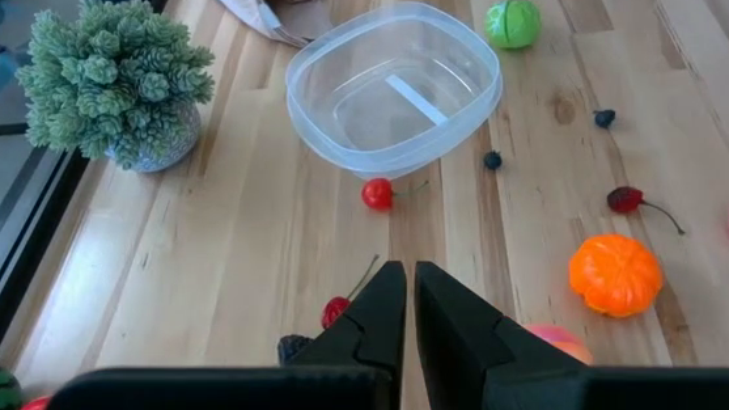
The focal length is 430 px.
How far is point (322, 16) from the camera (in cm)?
50.7
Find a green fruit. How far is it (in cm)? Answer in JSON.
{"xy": [512, 17], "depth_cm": 39.8}
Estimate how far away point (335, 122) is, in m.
0.411
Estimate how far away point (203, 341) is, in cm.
31.8
